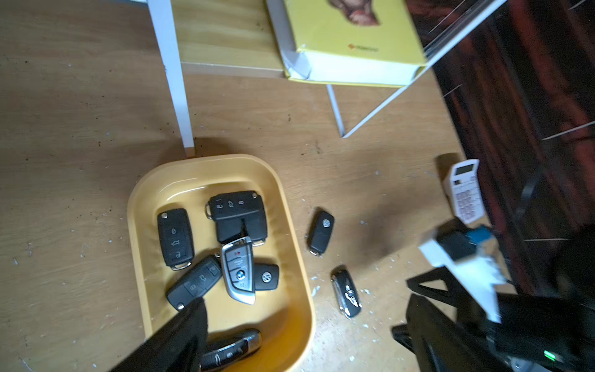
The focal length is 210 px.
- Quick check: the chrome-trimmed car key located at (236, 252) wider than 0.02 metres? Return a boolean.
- true
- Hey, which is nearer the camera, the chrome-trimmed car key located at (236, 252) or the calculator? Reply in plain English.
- In the depth comparison of the chrome-trimmed car key located at (236, 252) and the calculator, the closer one is the chrome-trimmed car key.
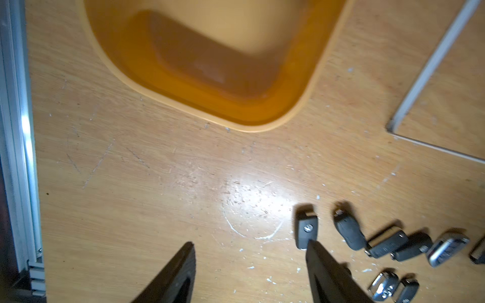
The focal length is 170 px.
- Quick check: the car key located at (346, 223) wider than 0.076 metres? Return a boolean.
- false
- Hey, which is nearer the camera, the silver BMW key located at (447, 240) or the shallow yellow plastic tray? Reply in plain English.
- In the depth comparison of the silver BMW key located at (447, 240) and the shallow yellow plastic tray, the closer one is the shallow yellow plastic tray.
